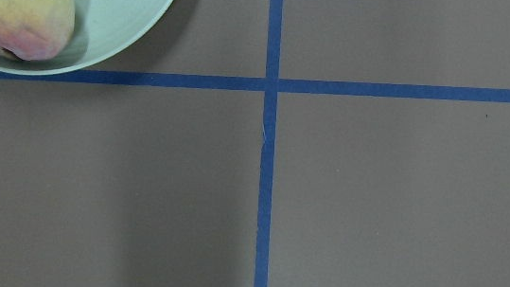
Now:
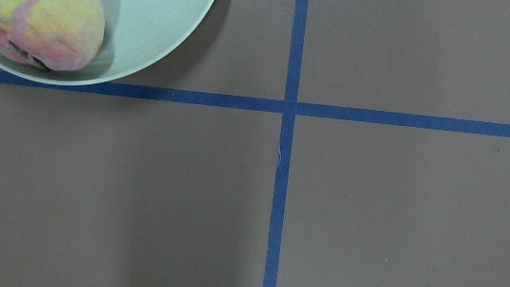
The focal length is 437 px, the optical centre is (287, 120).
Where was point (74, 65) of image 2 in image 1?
[45, 54]
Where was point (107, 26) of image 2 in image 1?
[78, 12]
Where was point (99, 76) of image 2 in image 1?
[74, 63]
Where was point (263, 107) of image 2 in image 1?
[244, 86]
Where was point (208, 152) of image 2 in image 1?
[191, 134]
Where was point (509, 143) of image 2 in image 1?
[498, 108]
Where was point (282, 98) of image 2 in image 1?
[263, 75]
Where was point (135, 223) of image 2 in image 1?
[122, 210]
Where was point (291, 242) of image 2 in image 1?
[281, 221]
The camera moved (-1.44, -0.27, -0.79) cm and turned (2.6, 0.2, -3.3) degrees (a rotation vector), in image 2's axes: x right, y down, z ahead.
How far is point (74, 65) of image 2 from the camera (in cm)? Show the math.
Same point in image 1: (45, 54)
Lens distortion: small
Corrected for the turn = (45, 54) rotated by (-2.6, -0.2, 3.3) degrees = (48, 60)
Shift in x = 48 - 74 = -26 px
Pixels from centre = 48 - 287 = -239 px
Depth = (focal length * move right - pixels from centre * move ahead) / shift = (437 * (-1.44) - (-239) * (-0.79)) / (-26) = (-629.28 - 188.81) / (-26) = -818.09 / (-26) = 31.5 cm
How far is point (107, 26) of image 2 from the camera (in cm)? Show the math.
Same point in image 1: (78, 12)
Lens distortion: small
Corrected for the turn = (78, 12) rotated by (-2.6, -0.2, 3.3) degrees = (84, 21)
Shift in x = 84 - 107 = -23 px
Pixels from centre = 84 - 287 = -203 px
Depth = (focal length * move right - pixels from centre * move ahead) / shift = (437 * (-1.44) - (-203) * (-0.79)) / (-23) = (-629.28 - 160.37) / (-23) = -789.65 / (-23) = 34.3 cm
